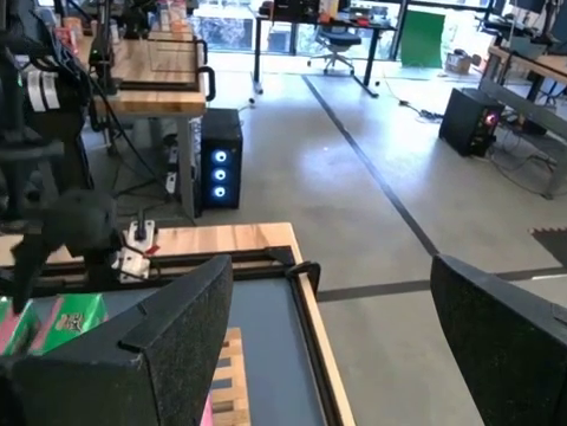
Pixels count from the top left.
I'd like to know the distance between point (148,152) and point (202,199).
A) 0.56 m
B) 0.28 m
A) 0.56 m
I'd like to know the distance between point (215,198) and point (547,334).
A) 4.45 m
B) 2.61 m
B) 2.61 m
I'd like to know the distance between point (481,162) and point (295,84).
A) 2.38 m
B) 1.22 m
A) 2.38 m
Which is farther out, point (481,162) or point (547,334)?
A) point (481,162)
B) point (547,334)
A) point (481,162)
Find the depth of point (318,178).
A) 3.07 m
B) 10.53 m
C) 5.68 m
D) 1.66 m
A) 3.07 m
Where along the depth axis is point (148,152), counting from the camera?
A) 2.77 m
B) 1.28 m
A) 2.77 m
